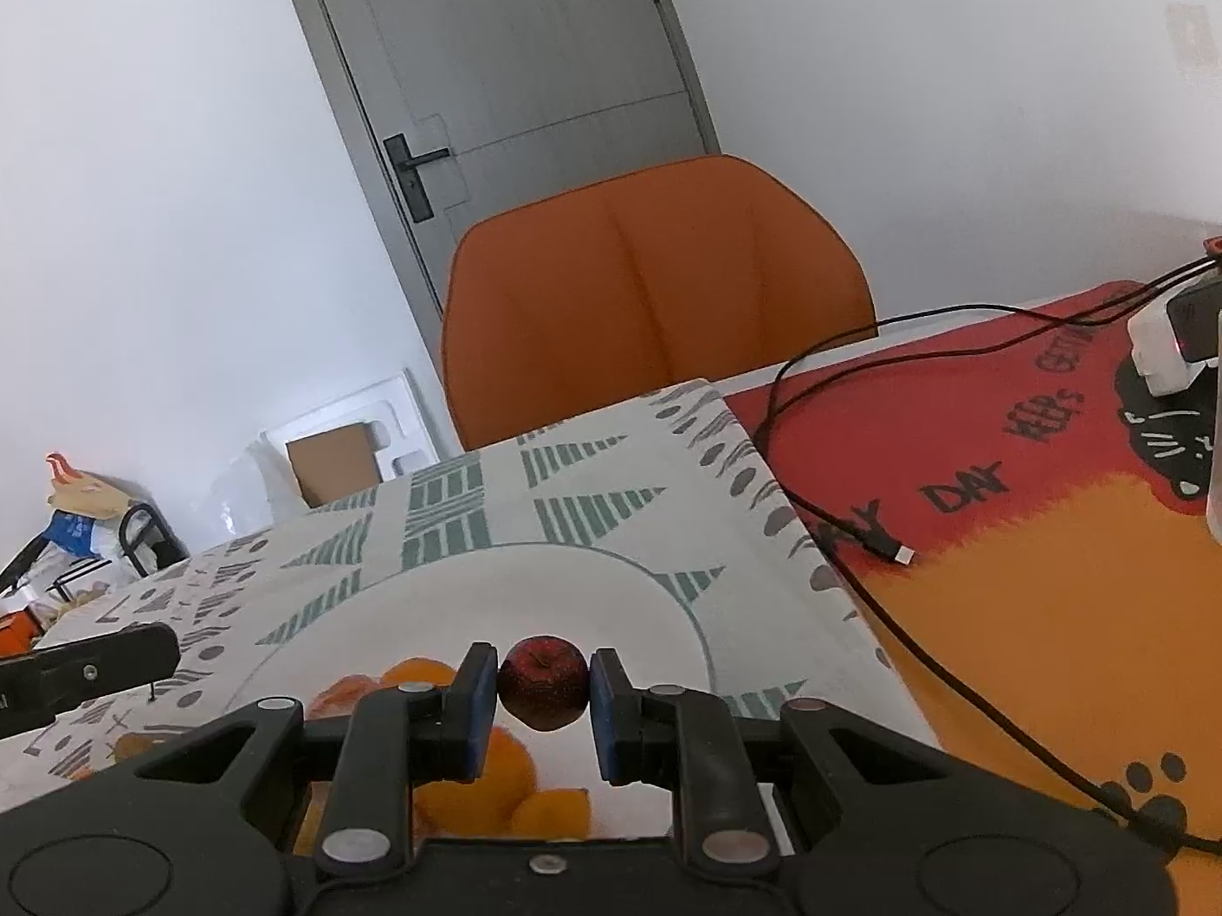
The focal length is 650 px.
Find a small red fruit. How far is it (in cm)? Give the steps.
Location: (543, 680)
Endpoints: (543, 635), (543, 731)
Apparent size = 731 - 635 = 96 px
Real size: about 1.9 cm
Depth = focal length * real size / apparent size = 650 * 1.9 / 96 = 12.9 cm
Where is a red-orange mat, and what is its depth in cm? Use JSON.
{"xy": [1050, 540], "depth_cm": 22.7}
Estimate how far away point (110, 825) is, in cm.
5.0
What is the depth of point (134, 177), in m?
1.31
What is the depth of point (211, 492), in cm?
159.2
